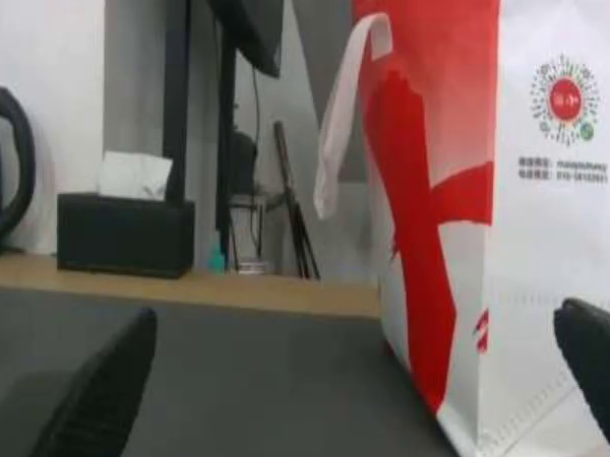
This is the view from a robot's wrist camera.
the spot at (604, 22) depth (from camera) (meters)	0.309
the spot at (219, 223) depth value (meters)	1.307
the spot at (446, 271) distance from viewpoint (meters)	0.328
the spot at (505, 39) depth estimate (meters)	0.308
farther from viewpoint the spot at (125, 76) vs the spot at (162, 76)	spot at (162, 76)
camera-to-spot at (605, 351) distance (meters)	0.099
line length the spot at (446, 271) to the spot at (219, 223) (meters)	1.031
